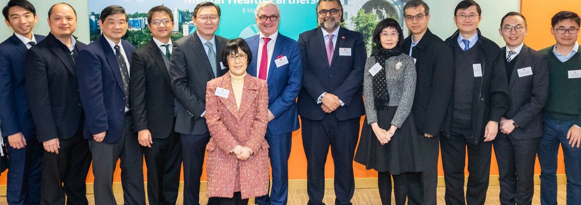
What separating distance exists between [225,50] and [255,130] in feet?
1.88

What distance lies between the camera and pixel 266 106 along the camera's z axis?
341 cm

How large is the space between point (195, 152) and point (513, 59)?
2366mm

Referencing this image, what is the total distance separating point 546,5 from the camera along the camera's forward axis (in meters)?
4.77

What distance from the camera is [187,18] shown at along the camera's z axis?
4575mm

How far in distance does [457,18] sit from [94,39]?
3.17 metres

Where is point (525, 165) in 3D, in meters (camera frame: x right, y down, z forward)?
(1.71, 0.46, 3.69)

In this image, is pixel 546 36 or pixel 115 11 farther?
pixel 546 36

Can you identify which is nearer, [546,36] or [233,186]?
[233,186]

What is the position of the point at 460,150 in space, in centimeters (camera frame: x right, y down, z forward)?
(125, 35, 373)

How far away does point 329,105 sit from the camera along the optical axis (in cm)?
363

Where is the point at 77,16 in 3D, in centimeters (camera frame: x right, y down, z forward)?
(-192, -78, 453)

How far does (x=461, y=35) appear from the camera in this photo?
3595 millimetres

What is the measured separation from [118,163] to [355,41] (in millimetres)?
2755

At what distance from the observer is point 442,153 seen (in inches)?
150

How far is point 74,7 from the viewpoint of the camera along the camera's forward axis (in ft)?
14.8

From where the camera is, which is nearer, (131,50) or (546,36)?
(131,50)

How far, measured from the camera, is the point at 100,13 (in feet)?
15.0

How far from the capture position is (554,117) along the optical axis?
143 inches

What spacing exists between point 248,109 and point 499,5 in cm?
286

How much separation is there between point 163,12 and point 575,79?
9.76ft
